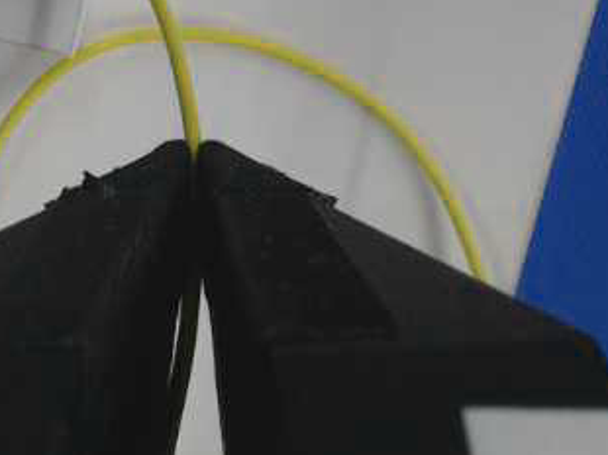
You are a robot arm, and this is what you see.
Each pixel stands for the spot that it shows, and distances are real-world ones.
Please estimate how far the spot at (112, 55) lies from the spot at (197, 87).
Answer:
1.6 centimeters
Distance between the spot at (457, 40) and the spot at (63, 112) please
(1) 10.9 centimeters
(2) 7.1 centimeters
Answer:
2
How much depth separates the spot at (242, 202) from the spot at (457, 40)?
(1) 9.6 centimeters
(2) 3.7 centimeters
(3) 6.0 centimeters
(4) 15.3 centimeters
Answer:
1
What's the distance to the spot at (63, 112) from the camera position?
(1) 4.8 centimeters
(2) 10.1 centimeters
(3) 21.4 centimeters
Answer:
3
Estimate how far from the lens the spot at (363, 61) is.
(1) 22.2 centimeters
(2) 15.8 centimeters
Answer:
1
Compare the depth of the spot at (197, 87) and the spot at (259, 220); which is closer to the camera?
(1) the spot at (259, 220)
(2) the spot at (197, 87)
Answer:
1
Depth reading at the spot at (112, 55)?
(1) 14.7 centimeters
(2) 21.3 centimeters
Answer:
2
